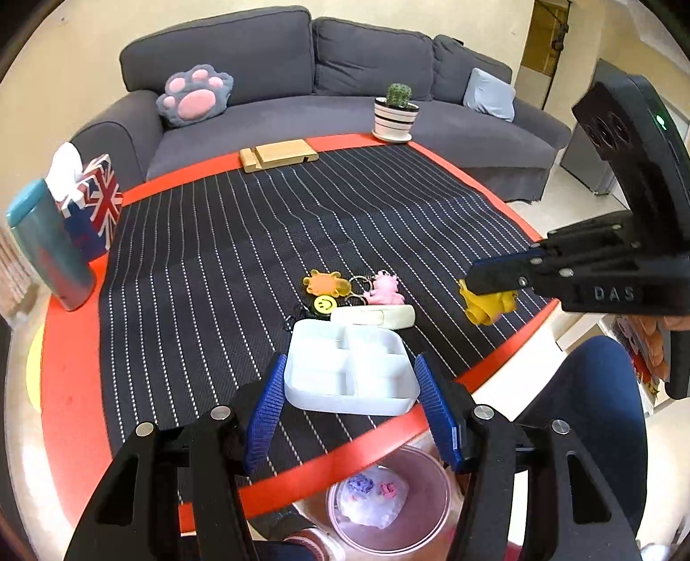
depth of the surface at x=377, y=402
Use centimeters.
The surface at x=377, y=402 appears at a camera distance of 10.3 centimeters.
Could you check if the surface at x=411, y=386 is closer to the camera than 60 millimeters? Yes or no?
no
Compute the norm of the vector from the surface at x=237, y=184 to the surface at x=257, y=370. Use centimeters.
The distance from the surface at x=237, y=184 to the surface at x=257, y=370 is 29.8 centimeters.
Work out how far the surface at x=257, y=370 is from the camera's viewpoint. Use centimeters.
The range from the camera to the surface at x=257, y=370 is 20.1 centimeters.
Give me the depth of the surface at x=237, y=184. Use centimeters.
The surface at x=237, y=184 is at a depth of 37.9 centimeters.
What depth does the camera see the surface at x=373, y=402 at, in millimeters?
The surface at x=373, y=402 has a depth from the camera of 103 millimeters.
